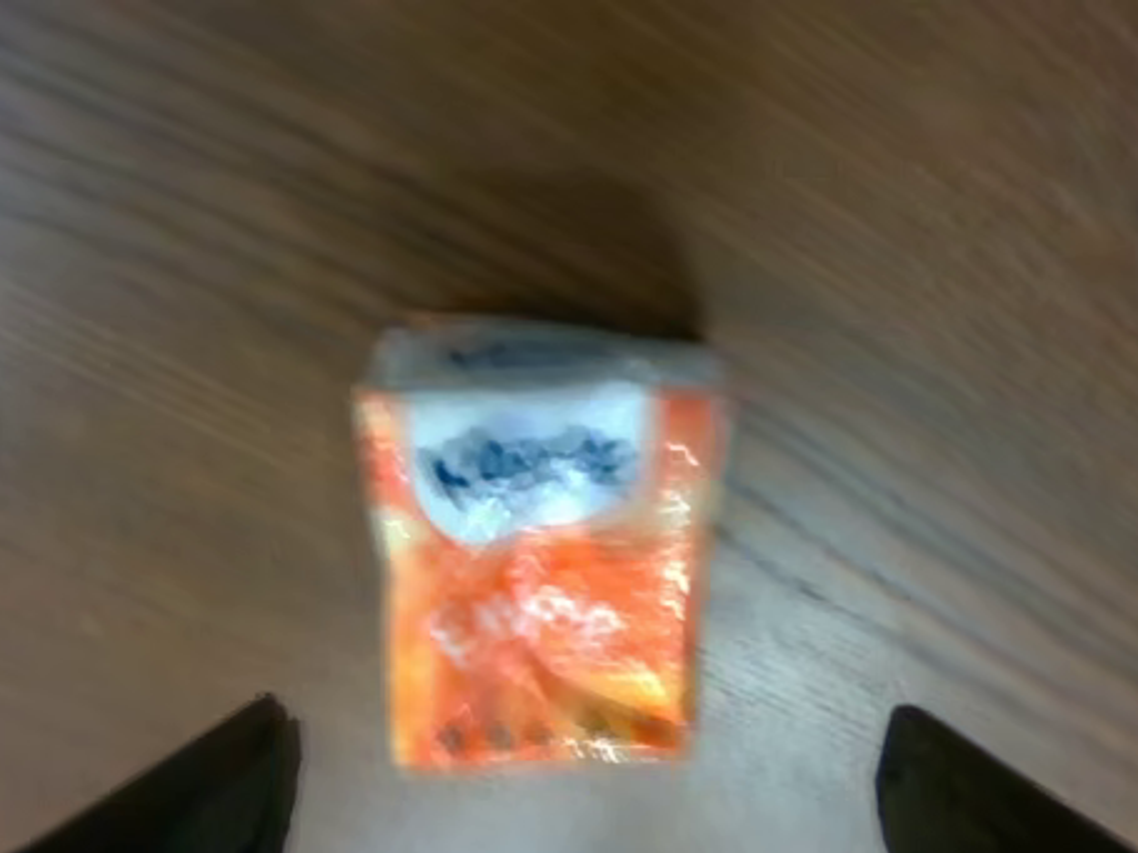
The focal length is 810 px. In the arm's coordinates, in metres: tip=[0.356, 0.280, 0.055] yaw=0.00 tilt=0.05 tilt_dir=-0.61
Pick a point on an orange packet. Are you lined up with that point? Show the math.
Orange packet: at (536, 426)
Where the gripper would land: (573, 559)
Gap right in the picture ≈ -0.006 m
Gap up in the picture ≈ 0.023 m
Picture right, in the arm's axes = (cos(yaw), sin(yaw)) = (cos(0.00), sin(0.00)) = (1.000, 0.000)
Picture up, in the arm's axes = (-sin(yaw), cos(yaw)) = (0.000, 1.000)
Move = gap right · picture right + gap up · picture up = -0.006 · (1.000, 0.000) + 0.023 · (0.000, 1.000) = (-0.006, 0.023) m
Target = tip + move = (0.356, 0.280) + (-0.006, 0.023) = (0.350, 0.303) m
Length of the move = √((-0.006)² + 0.023²) = 0.024 m
Lined up (within 0.02 m)? 0.024 ≥ 0.02, so no
